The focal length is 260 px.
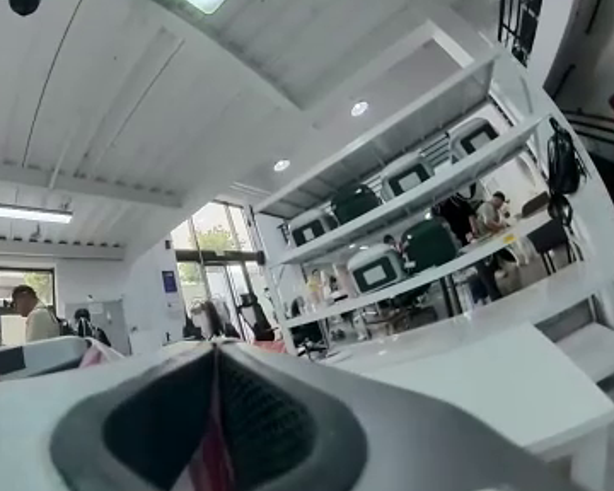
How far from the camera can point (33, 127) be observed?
1.155 metres

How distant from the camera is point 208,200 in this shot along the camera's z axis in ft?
10.161

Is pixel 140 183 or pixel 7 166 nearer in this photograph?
pixel 7 166

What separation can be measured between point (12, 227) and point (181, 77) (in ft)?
10.467

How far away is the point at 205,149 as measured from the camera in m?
2.523

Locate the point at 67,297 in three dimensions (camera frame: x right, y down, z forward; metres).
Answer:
(-3.536, 0.941, 2.798)

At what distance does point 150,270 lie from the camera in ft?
14.326

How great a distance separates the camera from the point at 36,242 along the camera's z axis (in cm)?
247.7

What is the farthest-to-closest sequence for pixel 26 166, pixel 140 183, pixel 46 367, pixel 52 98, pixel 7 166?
pixel 140 183 → pixel 26 166 → pixel 7 166 → pixel 52 98 → pixel 46 367

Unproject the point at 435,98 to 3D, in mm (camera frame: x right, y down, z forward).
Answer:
(812, -825, 1416)

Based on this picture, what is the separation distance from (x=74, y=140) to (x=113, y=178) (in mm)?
737

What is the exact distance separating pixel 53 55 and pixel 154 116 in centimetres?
99.5

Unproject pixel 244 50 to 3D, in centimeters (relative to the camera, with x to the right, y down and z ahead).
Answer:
(-38.8, -152.6, 165.4)

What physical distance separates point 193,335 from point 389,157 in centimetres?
449.2

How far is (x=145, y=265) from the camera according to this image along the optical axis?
4297 millimetres

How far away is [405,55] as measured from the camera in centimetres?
207.9

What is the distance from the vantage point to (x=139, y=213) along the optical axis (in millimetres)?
3163

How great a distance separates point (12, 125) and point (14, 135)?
12.8 cm

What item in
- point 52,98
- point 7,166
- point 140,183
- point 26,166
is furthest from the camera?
point 140,183

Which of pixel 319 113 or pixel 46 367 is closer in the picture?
pixel 46 367

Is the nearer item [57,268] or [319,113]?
[319,113]

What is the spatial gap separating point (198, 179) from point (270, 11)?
2151mm

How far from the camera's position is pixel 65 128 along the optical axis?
137.1cm
